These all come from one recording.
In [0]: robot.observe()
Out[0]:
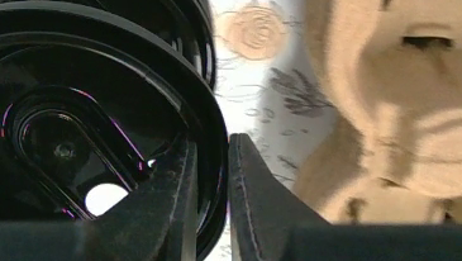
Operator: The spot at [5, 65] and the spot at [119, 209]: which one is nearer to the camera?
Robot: the spot at [119, 209]
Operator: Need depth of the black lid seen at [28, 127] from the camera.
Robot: roughly 14.3cm
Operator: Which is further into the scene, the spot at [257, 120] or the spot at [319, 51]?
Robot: the spot at [257, 120]
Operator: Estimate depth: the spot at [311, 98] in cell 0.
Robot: roughly 27.1cm
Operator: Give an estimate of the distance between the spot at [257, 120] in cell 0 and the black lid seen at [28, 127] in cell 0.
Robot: roughly 14.7cm
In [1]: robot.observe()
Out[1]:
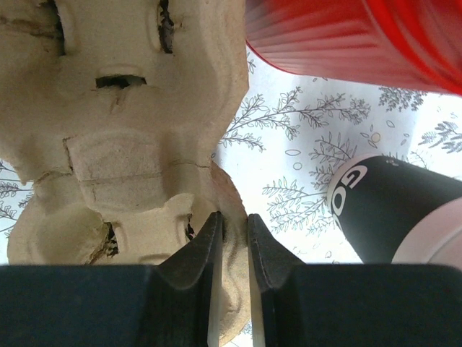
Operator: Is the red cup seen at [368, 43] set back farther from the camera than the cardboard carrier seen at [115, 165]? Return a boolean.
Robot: false
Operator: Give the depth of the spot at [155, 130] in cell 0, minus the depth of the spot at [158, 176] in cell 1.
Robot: 2.0cm
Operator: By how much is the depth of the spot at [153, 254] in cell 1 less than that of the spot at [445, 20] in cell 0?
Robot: 5.9cm
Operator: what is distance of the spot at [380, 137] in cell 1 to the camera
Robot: roughly 22.4cm
